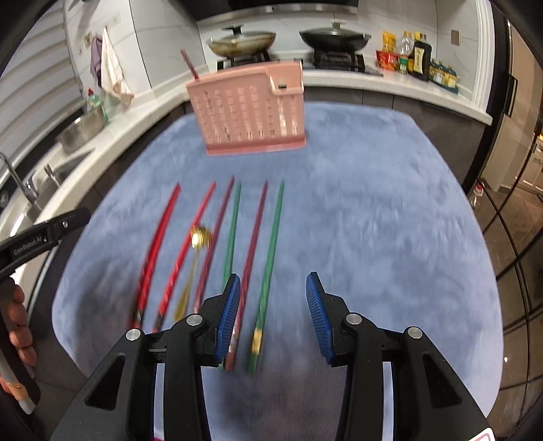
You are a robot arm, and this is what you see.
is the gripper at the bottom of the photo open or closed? it looks open
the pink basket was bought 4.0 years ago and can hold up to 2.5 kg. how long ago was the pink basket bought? the pink basket was bought 4.0 years ago.
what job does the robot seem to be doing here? probably sorting chopsticks and utensils
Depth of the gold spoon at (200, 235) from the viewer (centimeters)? Estimated at 23.2cm.
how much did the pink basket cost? can't tell from the photo
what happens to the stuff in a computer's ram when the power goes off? it normally gets lost, since ram needs power to keep its data.
